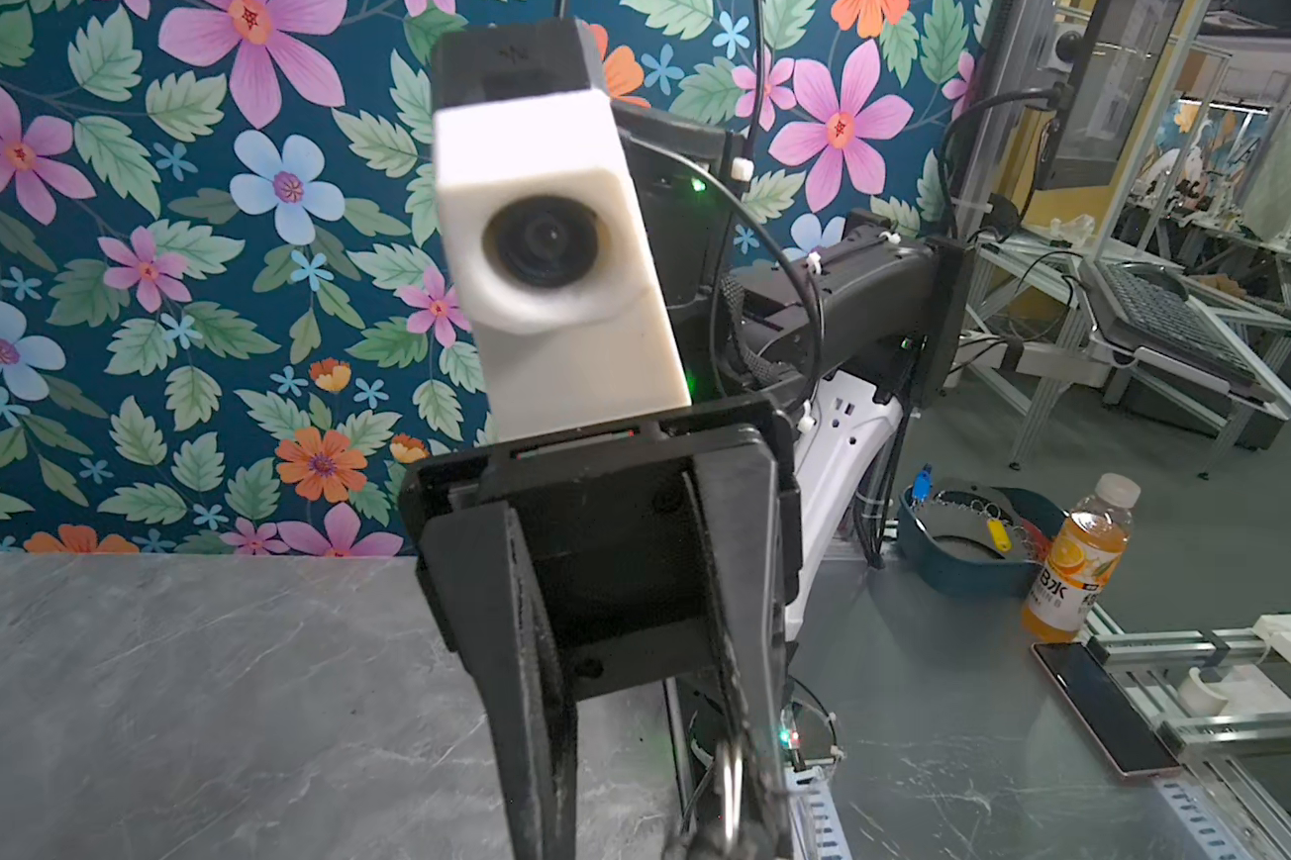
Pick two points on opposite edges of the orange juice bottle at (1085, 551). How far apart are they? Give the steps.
Physical size: about 20.0 cm
Opposite edges: (1039, 636), (1126, 477)
Size in pixels = sqrt((1126 - 1039)^2 + (636 - 477)^2) = 181 px
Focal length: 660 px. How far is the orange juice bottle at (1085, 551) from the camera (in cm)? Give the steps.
Depth = focal length * physical size / size in pixels = 660 * 20.0 / 181 = 72.9 cm
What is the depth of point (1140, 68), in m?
0.643
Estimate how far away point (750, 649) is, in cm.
13.3
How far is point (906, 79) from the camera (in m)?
0.642
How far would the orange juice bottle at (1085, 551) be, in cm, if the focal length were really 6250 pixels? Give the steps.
Depth = focal length * physical size / size in pixels = 6250 * 20.0 / 181 = 690.6 cm
